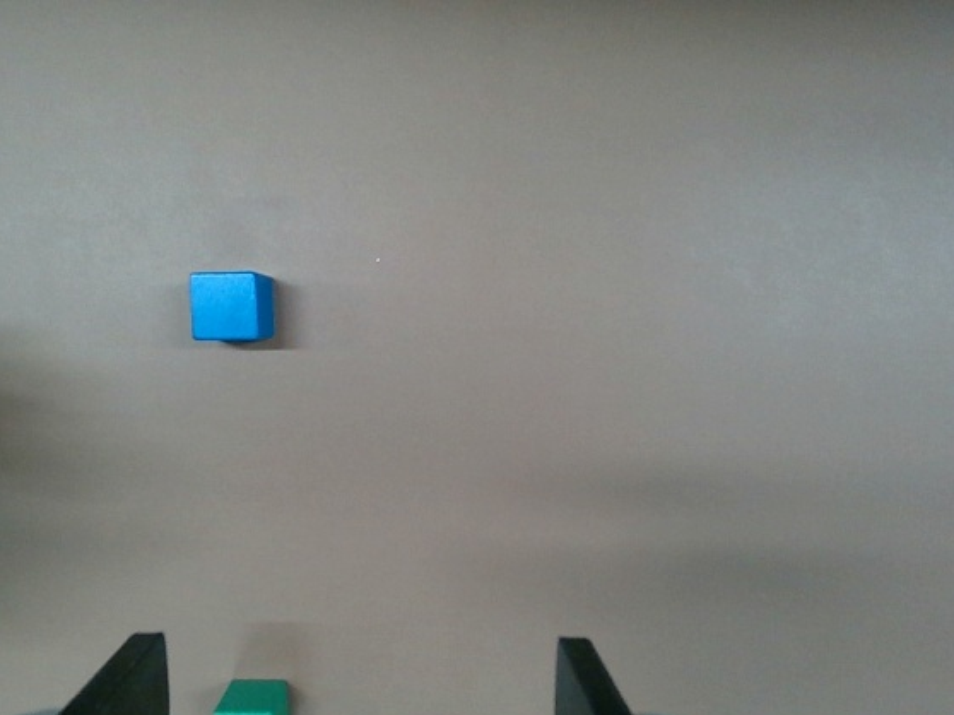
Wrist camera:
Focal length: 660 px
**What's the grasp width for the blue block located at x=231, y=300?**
about 5.8 centimeters

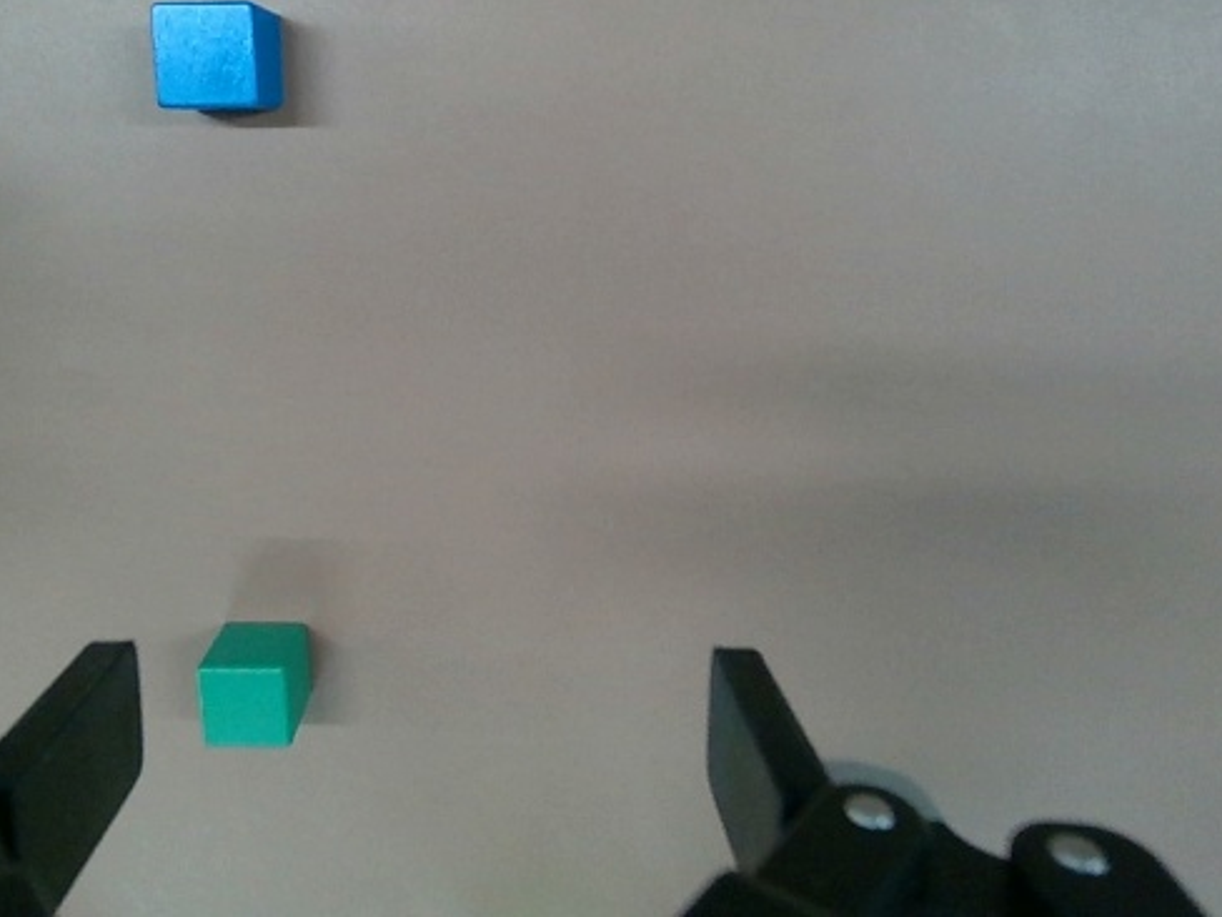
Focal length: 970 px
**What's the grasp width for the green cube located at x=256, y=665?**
about 6.1 centimeters

